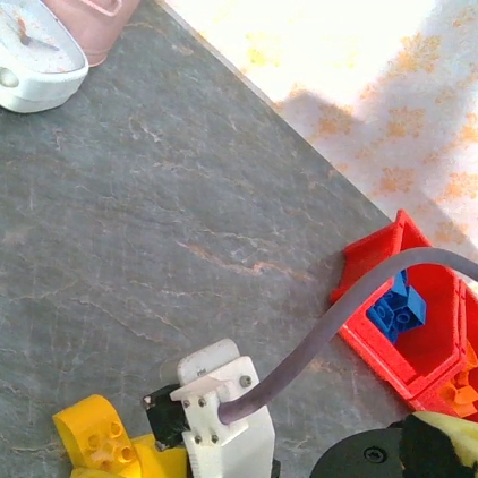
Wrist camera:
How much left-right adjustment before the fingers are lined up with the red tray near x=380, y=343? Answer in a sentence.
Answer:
Centering the tool tip on the red tray near x=380, y=343 calls for a sideways translation of 20.4 cm to the right.
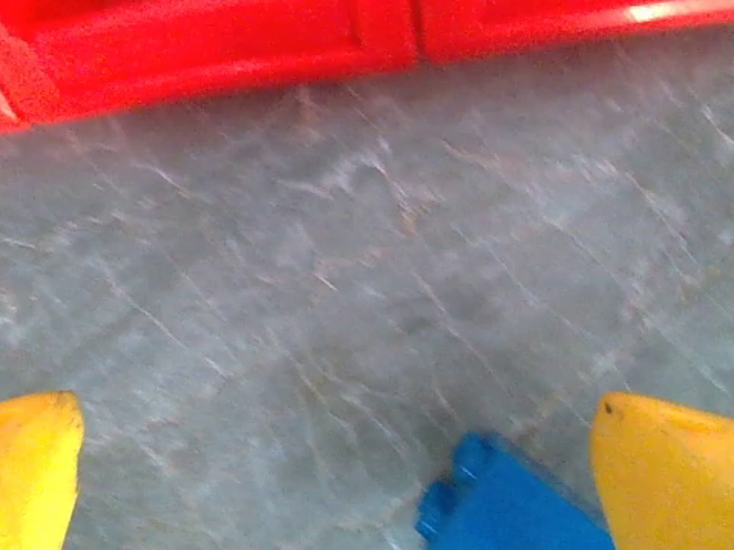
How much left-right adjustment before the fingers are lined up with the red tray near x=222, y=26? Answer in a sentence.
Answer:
Centering the tool tip on the red tray near x=222, y=26 calls for a sideways translation of 3.1 cm to the left.
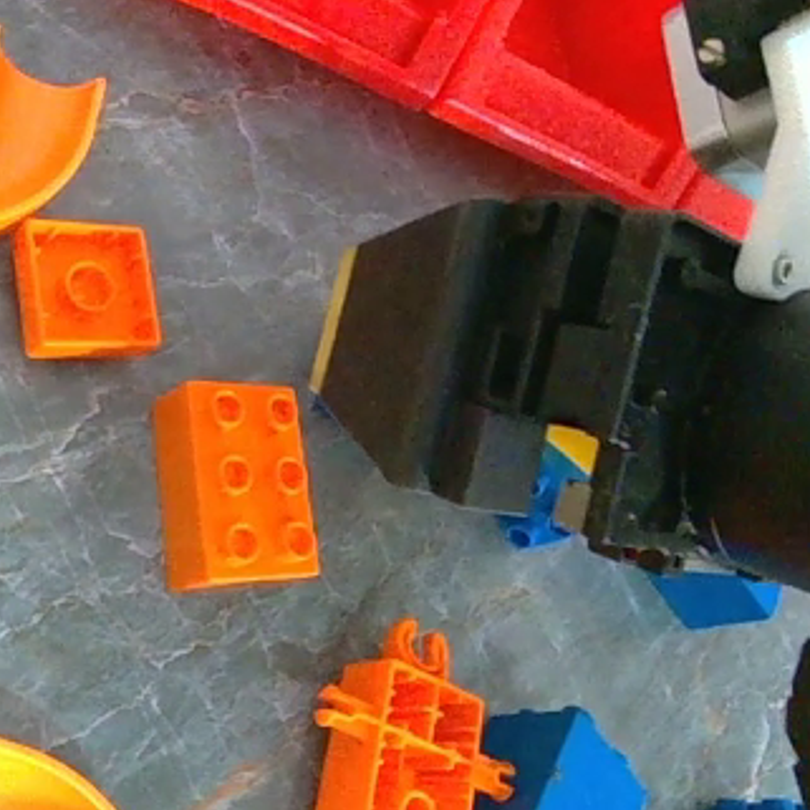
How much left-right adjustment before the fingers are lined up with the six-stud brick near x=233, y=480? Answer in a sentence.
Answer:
Centering the tool tip on the six-stud brick near x=233, y=480 calls for a sideways translation of 1.5 cm to the left.
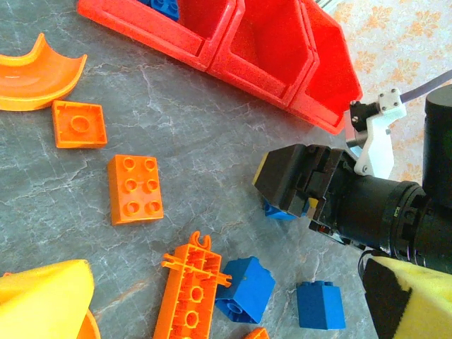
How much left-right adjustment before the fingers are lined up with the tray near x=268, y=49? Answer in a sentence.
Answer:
Centering the tool tip on the tray near x=268, y=49 calls for a sideways translation of 5.7 cm to the right.
